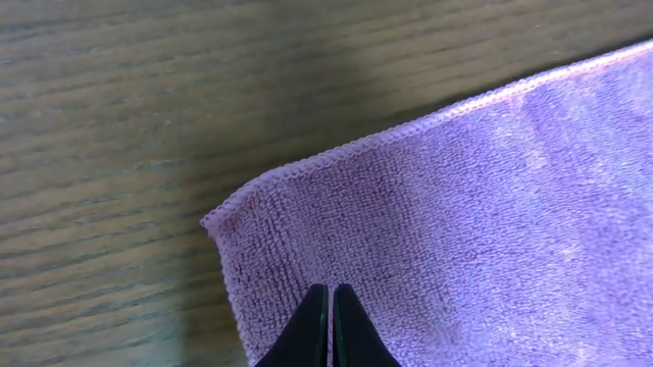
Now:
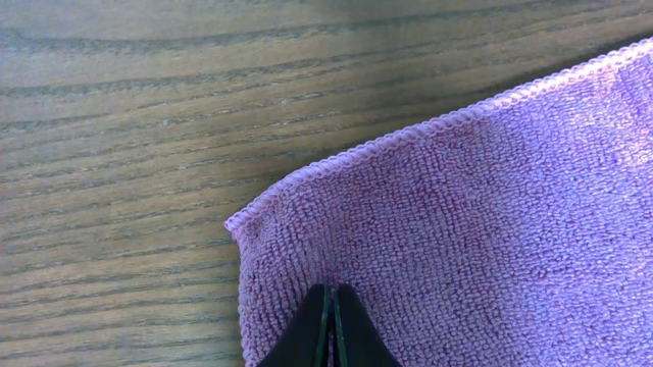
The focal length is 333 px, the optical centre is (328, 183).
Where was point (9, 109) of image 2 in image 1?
out of view
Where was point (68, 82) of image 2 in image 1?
out of view
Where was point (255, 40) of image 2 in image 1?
out of view
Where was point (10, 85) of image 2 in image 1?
out of view
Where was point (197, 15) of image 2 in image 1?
out of view
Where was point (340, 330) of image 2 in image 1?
on the gripper
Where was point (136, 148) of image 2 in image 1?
out of view
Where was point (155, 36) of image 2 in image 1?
out of view
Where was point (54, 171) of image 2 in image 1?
out of view
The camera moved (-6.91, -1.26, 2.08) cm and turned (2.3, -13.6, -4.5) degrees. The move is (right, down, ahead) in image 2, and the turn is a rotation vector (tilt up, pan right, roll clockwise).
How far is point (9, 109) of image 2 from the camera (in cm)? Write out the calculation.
Same point in image 1: out of view, so can't triangulate
Depth by eye: about 12.1 cm
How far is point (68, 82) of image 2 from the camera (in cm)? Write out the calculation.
Same point in image 1: out of view, so can't triangulate
Depth by eye: about 12.0 cm
